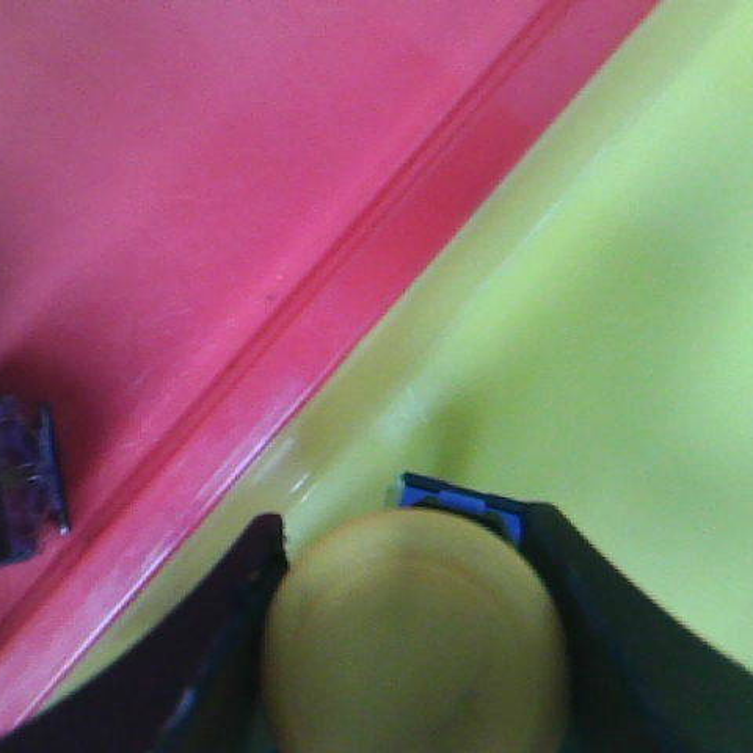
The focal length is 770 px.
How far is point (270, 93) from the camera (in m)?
0.19
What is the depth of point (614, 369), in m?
0.18
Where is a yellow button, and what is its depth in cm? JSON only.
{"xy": [413, 631], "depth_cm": 8.7}
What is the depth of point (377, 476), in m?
0.19
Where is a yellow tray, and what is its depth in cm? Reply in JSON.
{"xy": [654, 344], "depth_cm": 18.4}
